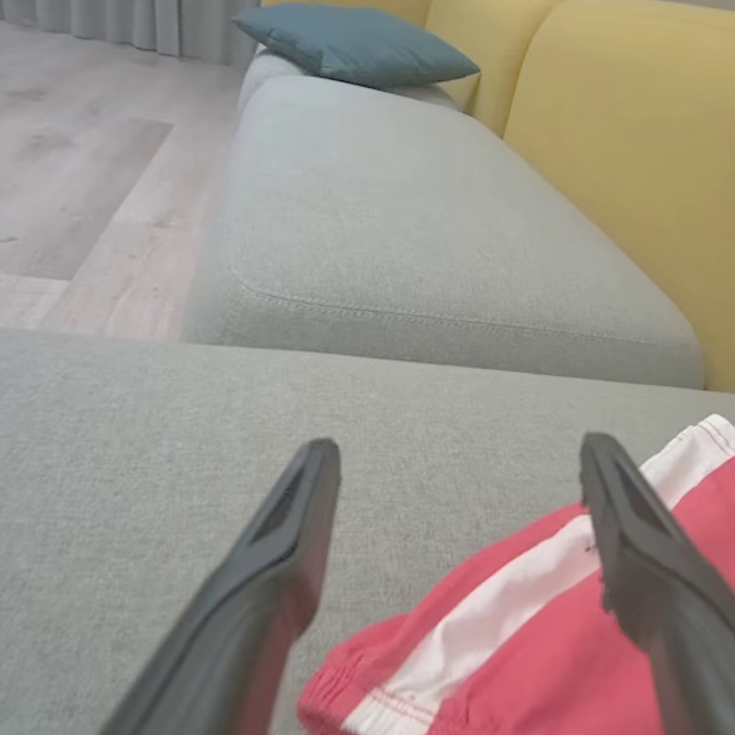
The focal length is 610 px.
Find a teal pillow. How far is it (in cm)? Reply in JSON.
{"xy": [359, 47], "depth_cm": 147.5}
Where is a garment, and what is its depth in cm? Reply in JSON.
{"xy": [482, 703], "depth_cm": 17.4}
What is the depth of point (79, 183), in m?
1.48
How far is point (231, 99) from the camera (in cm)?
258.8
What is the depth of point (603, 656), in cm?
19.3
